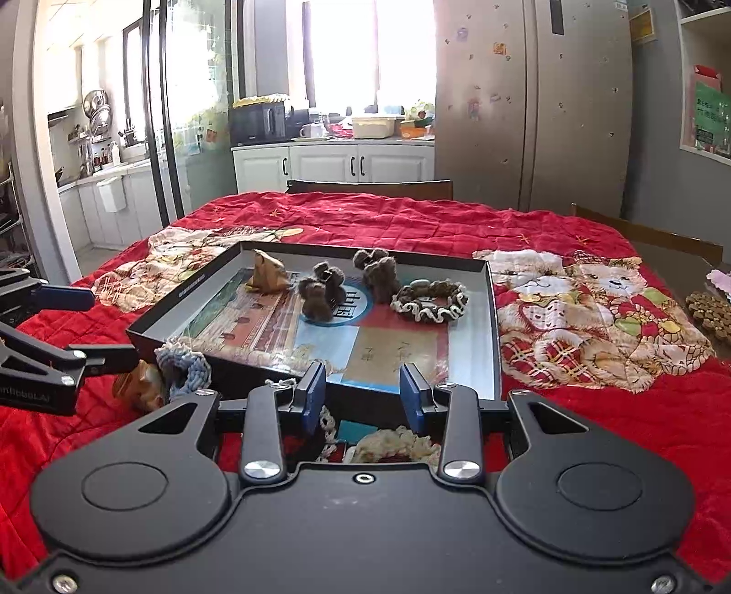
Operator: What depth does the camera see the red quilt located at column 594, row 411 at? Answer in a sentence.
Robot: The red quilt located at column 594, row 411 sits about 21.1 cm away.
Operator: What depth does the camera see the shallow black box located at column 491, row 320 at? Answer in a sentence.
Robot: The shallow black box located at column 491, row 320 sits about 28.2 cm away.
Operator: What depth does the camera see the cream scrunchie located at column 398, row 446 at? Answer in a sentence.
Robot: The cream scrunchie located at column 398, row 446 sits about 19.4 cm away.
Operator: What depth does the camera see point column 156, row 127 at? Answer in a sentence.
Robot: Point column 156, row 127 sits about 154.4 cm away.
